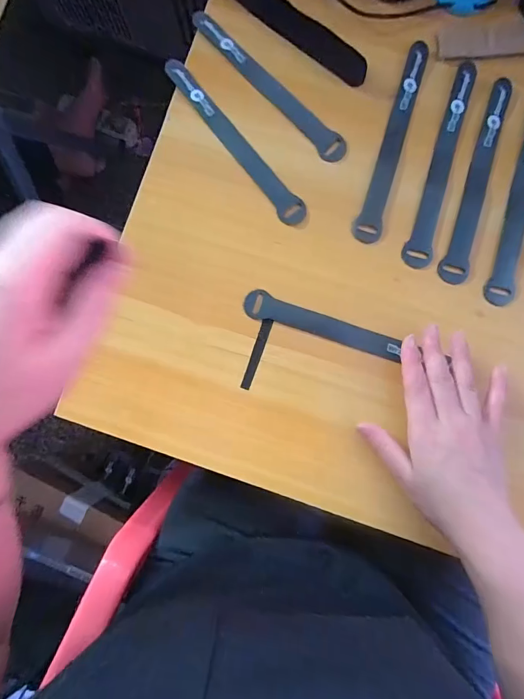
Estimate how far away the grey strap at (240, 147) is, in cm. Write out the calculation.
Endpoints: (164, 66), (302, 223)
Physical size ≈ 19.7 cm
Size in the image = sqrt((302 - 164)^2 + (223 - 66)^2) = 209 px
Focal length ≈ 380 px
Depth = focal length * physical size / size in the image = 380 * 19.7 / 209 = 35.8 cm
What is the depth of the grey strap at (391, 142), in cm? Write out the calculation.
Endpoints: (427, 45), (362, 243)
Physical size ≈ 19.7 cm
Size in the image = sqrt((427 - 362)^2 + (243 - 45)^2) = 208 px
Depth = focal length * physical size / size in the image = 380 * 19.7 / 208 = 36.0 cm
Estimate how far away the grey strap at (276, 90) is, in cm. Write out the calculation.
Endpoints: (196, 11), (342, 159)
Physical size ≈ 20.2 cm
Size in the image = sqrt((342 - 196)^2 + (159 - 11)^2) = 208 px
Depth = focal length * physical size / size in the image = 380 * 20.2 / 208 = 36.9 cm
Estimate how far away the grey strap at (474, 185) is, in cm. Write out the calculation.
Endpoints: (510, 81), (449, 283)
Physical size ≈ 19.5 cm
Size in the image = sqrt((510 - 449)^2 + (283 - 81)^2) = 211 px
Depth = focal length * physical size / size in the image = 380 * 19.5 / 211 = 35.1 cm
